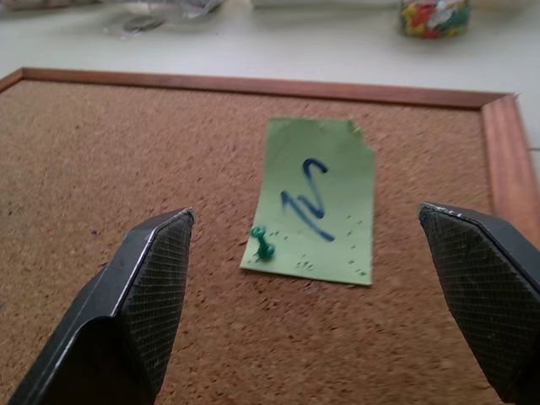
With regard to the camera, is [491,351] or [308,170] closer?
[491,351]

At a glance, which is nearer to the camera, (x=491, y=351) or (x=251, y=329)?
(x=491, y=351)

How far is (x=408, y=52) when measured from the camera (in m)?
0.268

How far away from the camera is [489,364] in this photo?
69 millimetres

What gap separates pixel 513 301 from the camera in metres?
0.062

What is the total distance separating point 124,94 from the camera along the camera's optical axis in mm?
255

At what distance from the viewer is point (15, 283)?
142 mm

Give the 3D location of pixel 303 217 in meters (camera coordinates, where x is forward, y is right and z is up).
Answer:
(0.147, 0.017, -0.007)

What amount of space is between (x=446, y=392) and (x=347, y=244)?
0.190ft

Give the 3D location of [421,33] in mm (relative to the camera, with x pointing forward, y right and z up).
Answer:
(286, 137, 148)

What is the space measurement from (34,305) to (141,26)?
35.7cm

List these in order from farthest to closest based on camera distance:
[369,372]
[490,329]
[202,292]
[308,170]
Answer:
[308,170]
[202,292]
[369,372]
[490,329]

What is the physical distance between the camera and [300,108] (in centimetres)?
21.1

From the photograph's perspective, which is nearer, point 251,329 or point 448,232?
point 448,232

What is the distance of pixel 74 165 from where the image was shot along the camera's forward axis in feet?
0.649

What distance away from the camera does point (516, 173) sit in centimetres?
14.8

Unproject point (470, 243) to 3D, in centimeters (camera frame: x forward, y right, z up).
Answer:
(7.4, 4.7, -0.9)

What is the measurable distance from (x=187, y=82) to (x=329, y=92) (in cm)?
11.0

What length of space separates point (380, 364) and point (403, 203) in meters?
0.072

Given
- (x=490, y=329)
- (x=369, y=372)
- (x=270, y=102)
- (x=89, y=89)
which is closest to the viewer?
(x=490, y=329)

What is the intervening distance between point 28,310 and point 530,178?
0.221 metres

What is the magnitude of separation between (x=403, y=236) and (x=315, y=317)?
51 mm

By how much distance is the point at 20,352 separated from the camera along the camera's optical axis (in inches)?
4.71
